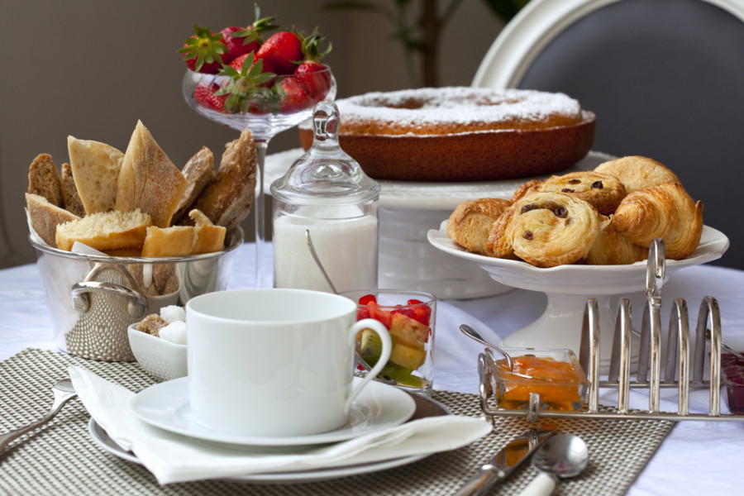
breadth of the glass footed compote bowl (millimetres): 122
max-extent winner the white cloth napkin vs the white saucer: white cloth napkin
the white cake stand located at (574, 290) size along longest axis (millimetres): 209
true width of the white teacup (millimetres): 81
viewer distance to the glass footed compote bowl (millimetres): 1040
